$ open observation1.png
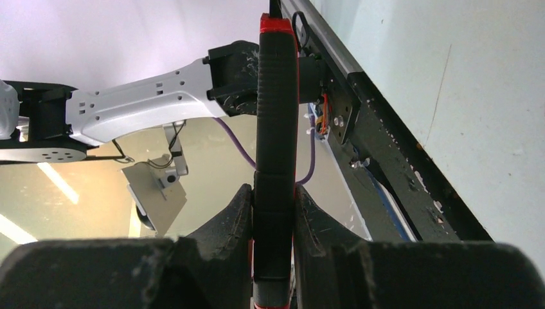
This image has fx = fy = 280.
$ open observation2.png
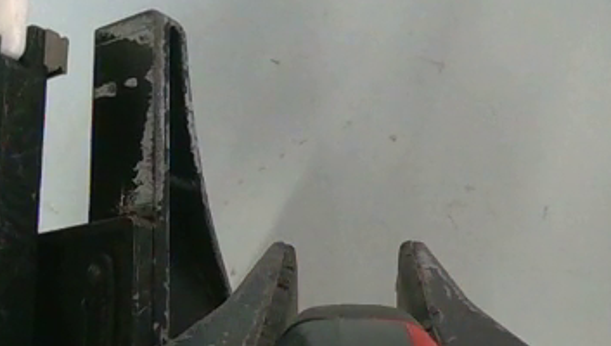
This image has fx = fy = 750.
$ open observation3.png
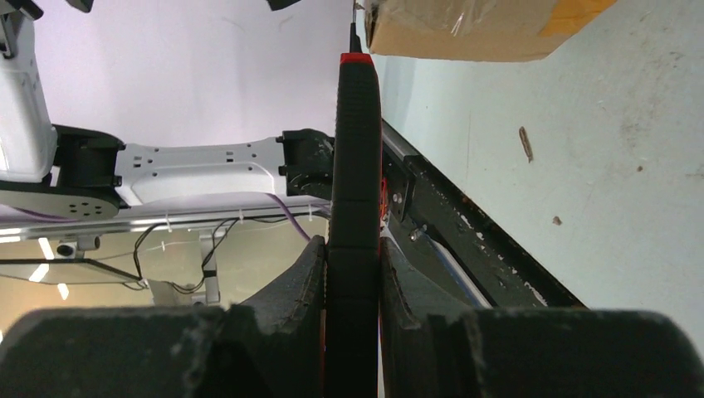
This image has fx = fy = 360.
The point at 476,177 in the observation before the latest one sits 0.45 metres from the camera.
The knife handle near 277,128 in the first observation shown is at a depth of 0.11 metres.
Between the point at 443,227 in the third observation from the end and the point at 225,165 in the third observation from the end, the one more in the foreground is the point at 443,227 in the third observation from the end.
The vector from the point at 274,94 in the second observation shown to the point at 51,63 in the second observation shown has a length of 0.27 metres.
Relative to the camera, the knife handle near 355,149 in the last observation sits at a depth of 0.12 metres.
